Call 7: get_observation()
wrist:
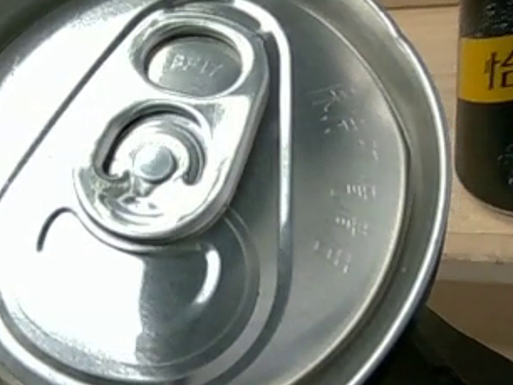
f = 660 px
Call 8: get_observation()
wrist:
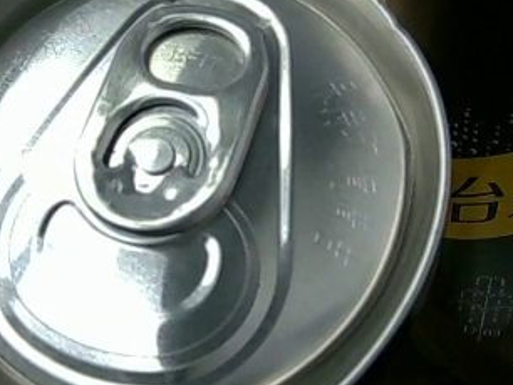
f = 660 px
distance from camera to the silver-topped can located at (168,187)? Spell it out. eight centimetres
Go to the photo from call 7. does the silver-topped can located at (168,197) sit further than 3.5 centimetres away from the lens yep
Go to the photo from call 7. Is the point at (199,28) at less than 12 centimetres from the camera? yep
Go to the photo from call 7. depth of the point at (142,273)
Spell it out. nine centimetres
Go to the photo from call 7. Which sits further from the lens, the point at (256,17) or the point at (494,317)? the point at (494,317)
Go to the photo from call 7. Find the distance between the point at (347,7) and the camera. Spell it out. nine centimetres
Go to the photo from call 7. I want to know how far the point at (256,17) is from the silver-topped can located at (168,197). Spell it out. three centimetres
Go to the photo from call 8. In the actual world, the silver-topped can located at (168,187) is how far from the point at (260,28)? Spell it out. three centimetres
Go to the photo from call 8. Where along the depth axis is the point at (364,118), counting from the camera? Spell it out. nine centimetres
